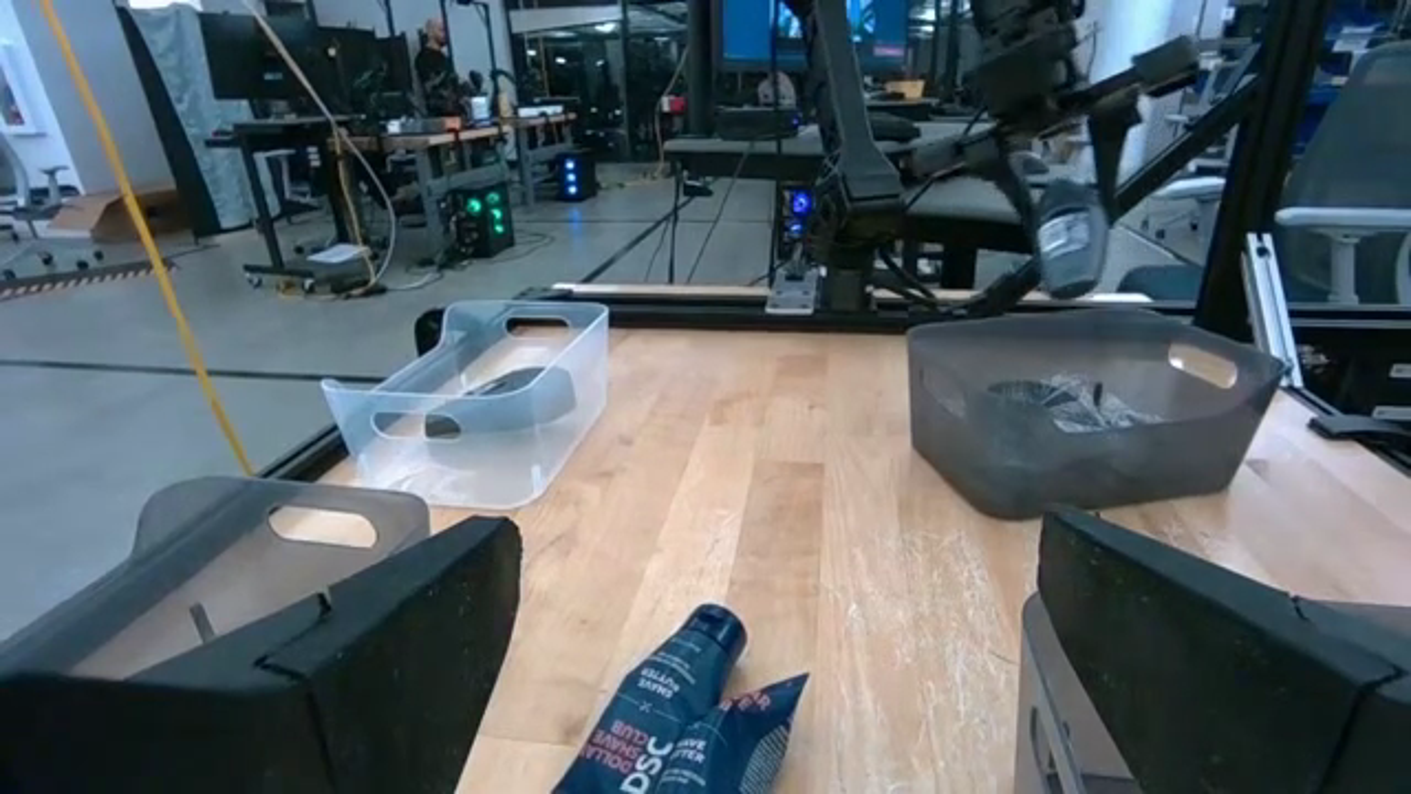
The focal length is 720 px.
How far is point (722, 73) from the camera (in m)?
1.186
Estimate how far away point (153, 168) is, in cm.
418.4
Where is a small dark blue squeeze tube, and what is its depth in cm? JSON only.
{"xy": [673, 687], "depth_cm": 28.3}
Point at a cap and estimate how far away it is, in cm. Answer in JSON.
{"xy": [713, 620], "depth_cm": 31.3}
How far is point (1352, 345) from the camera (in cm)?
64.4
